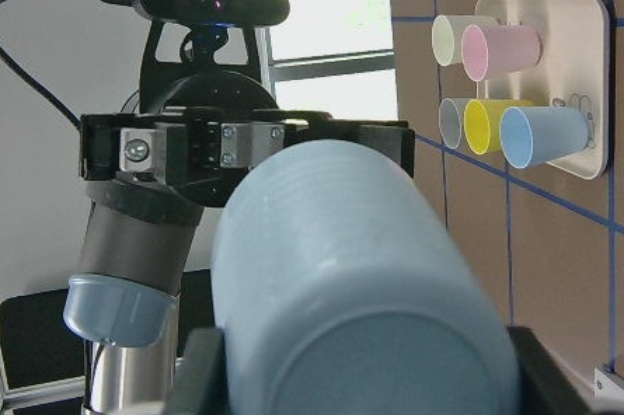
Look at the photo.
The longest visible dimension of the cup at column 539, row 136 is 10.1 cm.
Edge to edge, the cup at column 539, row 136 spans 6.6 cm.
